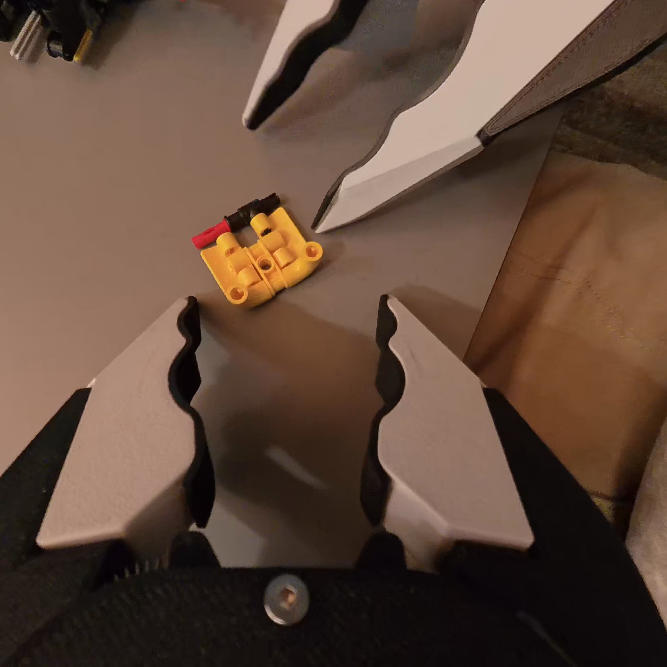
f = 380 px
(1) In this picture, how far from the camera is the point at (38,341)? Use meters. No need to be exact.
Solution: Its depth is about 0.14 meters.
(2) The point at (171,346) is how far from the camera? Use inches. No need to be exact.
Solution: Estimated at 4 inches.
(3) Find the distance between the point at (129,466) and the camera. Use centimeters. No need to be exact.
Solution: About 7 centimeters from the camera.
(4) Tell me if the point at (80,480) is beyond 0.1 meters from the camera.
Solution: No.
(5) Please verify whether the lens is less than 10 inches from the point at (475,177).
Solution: Yes.
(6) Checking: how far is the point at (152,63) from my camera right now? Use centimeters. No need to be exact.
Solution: 17 centimeters, roughly.
